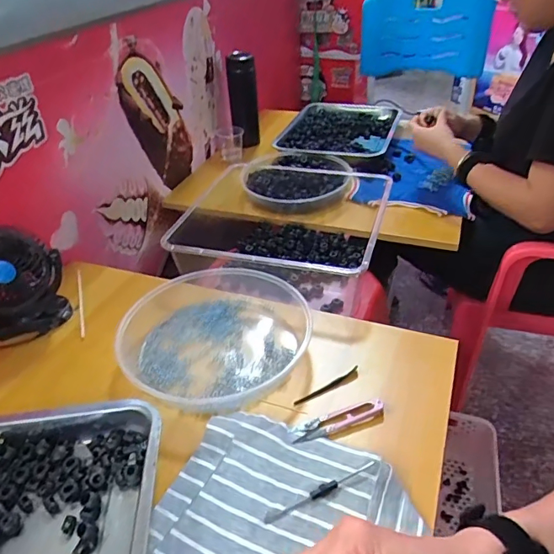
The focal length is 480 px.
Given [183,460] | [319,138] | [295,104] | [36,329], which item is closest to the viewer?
[183,460]

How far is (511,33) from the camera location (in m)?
2.41

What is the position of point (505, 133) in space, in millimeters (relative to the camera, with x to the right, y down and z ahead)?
(399, -250, 842)

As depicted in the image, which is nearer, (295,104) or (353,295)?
(353,295)

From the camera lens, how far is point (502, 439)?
1084 mm

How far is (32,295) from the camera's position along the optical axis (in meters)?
0.62

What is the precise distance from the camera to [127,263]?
36.27 inches

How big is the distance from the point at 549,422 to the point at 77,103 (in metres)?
1.18

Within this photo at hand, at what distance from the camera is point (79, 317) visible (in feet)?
2.14

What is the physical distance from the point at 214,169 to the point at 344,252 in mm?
434

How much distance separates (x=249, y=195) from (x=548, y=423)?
864 mm

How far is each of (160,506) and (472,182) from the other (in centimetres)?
72.6

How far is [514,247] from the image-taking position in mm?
845

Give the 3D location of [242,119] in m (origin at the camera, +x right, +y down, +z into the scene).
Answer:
(-0.087, -0.390, 1.198)

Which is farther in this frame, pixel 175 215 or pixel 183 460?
pixel 175 215

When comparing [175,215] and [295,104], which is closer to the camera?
[175,215]

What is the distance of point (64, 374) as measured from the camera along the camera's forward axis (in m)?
0.58

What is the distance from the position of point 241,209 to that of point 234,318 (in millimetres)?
375

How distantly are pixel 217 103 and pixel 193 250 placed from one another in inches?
24.08

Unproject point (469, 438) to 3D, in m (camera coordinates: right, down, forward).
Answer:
(0.402, 0.336, 1.008)

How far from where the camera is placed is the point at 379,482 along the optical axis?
1.435ft

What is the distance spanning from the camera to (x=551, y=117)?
808 millimetres

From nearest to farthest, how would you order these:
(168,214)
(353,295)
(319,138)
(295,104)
(353,295) < (168,214) < (319,138) < (295,104)
